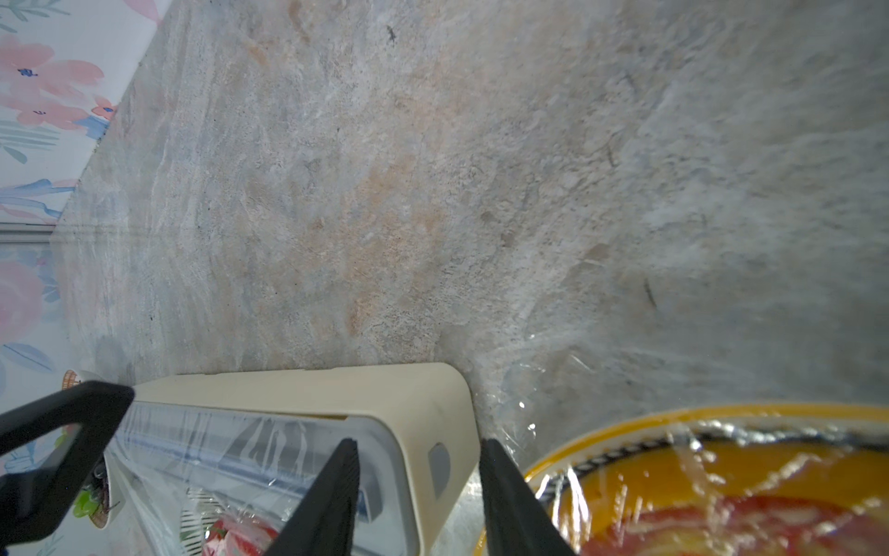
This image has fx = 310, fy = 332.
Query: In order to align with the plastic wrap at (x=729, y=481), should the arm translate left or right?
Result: right
